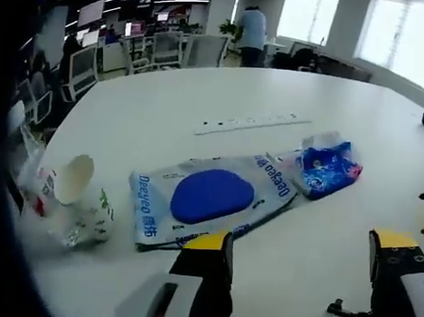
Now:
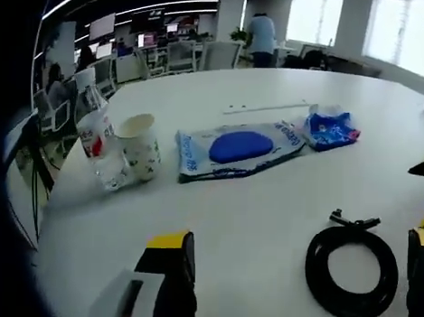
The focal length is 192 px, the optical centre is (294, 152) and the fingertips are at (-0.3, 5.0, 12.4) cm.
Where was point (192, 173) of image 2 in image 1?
[150, 242]
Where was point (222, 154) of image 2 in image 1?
[188, 211]
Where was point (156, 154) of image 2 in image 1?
[106, 211]
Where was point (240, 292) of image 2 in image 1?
out of view
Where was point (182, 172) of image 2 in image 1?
[138, 241]
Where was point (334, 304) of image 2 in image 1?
out of view
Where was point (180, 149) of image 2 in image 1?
[135, 201]
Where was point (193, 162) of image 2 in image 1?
[152, 220]
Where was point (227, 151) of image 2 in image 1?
[194, 204]
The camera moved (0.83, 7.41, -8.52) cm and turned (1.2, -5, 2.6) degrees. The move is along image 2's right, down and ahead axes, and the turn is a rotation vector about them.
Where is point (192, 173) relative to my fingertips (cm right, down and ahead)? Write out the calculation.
Same point in image 1: (150, 242)
Lens distortion: too large to triangulate
Depth by eye ≈ 23.9 cm
Right of the camera ≈ -14.3 cm
Down from the camera ≈ 2.9 cm
Offset = (right, down, depth) - fingertips = (-14.3, 2.9, 23.9) - (-0.3, 5.0, 12.4) = (-14.0, -2.1, 11.5) cm
Would closing now pinch that exact spot? no
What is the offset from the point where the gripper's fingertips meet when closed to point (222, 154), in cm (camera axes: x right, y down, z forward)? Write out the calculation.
Same point in image 1: (188, 211)
Lens distortion: too large to triangulate
Depth by eye ≈ 28.3 cm
Right of the camera ≈ -11.1 cm
Down from the camera ≈ 0.3 cm
Offset = (right, down, depth) - fingertips = (-11.1, 0.3, 28.3) - (-0.3, 5.0, 12.4) = (-10.8, -4.7, 15.9) cm
Would closing now pinch that exact spot? no
